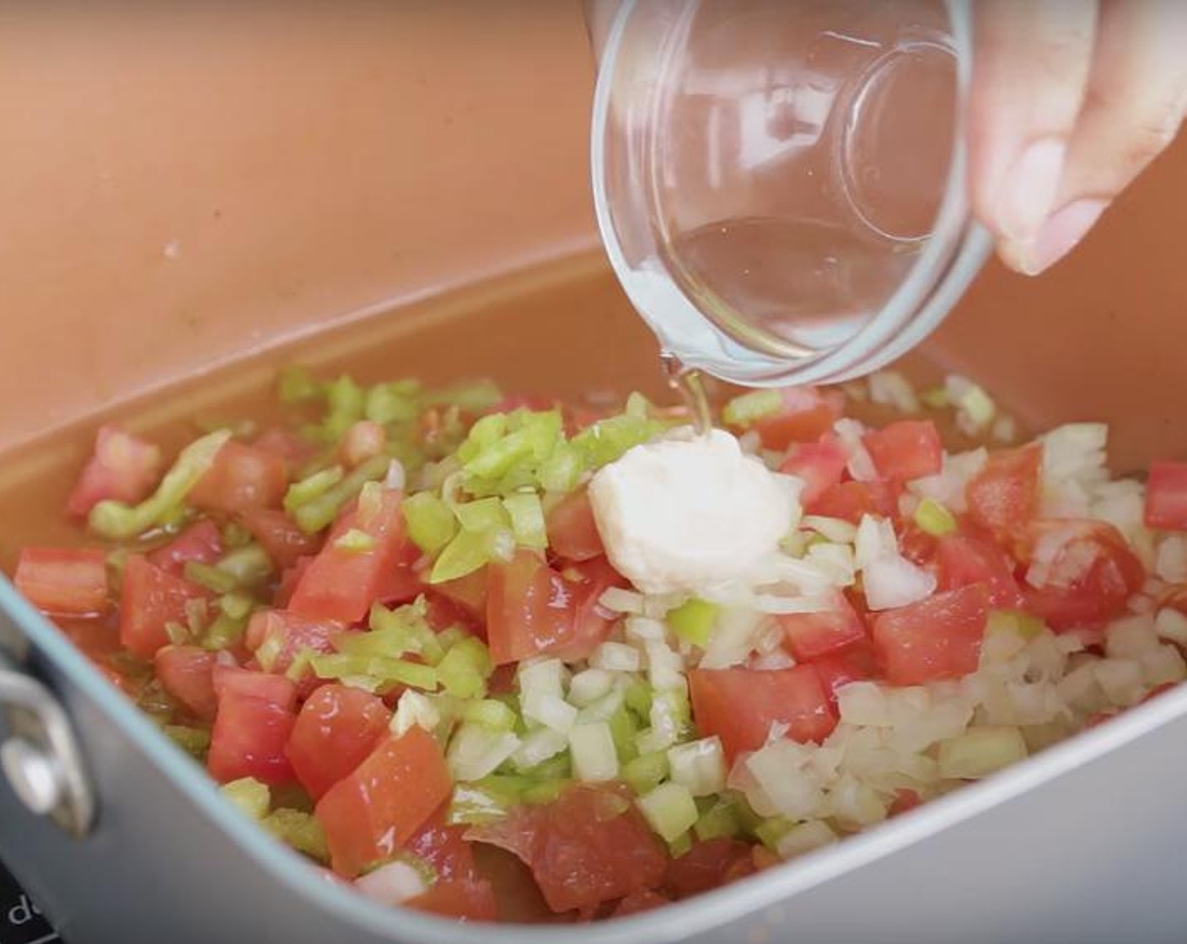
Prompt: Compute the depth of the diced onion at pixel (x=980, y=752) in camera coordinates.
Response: 36.1 cm

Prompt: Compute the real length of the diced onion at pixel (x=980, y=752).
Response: 1.1 cm

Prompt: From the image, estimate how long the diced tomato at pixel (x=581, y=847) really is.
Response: 2.4 cm

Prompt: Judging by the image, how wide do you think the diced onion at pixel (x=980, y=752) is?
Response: 0.6 cm

